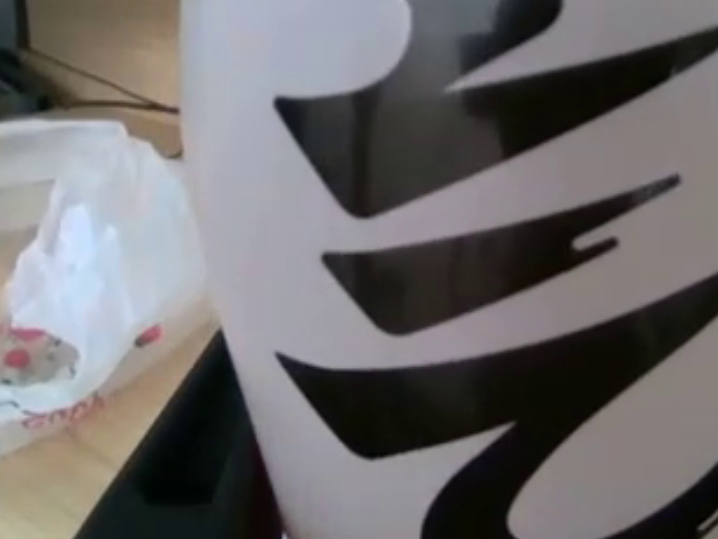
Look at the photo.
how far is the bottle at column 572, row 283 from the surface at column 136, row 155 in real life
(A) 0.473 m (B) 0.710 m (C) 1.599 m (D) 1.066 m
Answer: (A)
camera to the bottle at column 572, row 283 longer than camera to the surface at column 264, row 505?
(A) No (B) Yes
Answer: (A)
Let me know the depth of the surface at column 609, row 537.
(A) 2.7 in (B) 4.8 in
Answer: (A)
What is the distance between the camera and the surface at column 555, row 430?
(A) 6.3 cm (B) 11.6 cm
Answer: (A)
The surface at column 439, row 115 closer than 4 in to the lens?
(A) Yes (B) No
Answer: (A)
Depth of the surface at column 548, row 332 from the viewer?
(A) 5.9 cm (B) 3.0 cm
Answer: (A)
